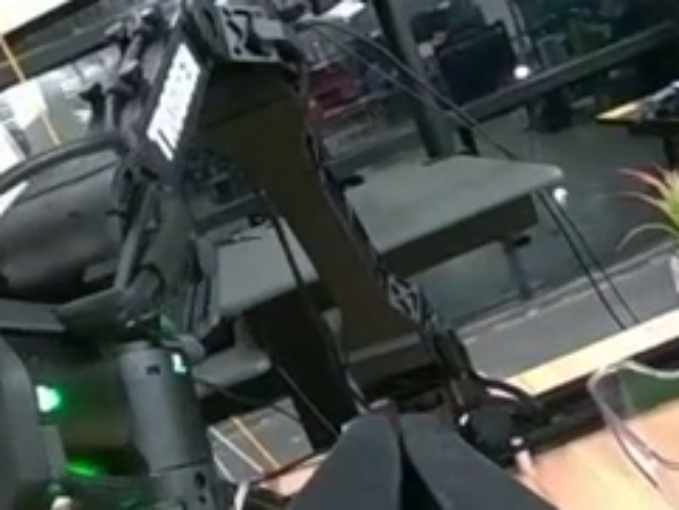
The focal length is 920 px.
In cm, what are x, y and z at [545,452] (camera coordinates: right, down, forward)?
(17.4, 16.8, 77.5)

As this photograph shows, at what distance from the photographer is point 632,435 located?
0.702 metres

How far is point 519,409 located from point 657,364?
13.3cm

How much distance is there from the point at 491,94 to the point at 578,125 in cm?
39.2

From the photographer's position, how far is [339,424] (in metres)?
1.118

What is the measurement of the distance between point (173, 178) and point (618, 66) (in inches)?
150.95

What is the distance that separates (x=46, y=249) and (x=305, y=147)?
271 mm

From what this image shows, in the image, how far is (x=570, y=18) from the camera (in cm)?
388.5

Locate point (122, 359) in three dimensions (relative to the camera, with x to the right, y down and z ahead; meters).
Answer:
(-0.076, 0.037, 0.319)

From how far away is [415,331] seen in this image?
0.716 metres

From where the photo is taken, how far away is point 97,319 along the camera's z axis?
316 mm

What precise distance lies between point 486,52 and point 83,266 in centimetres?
371.9

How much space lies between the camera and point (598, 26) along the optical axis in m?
3.894

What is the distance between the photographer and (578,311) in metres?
3.755

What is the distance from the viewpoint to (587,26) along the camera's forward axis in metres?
3.893

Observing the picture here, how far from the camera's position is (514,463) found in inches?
30.04

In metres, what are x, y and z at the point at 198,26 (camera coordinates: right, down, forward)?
(-0.073, -0.117, 0.477)
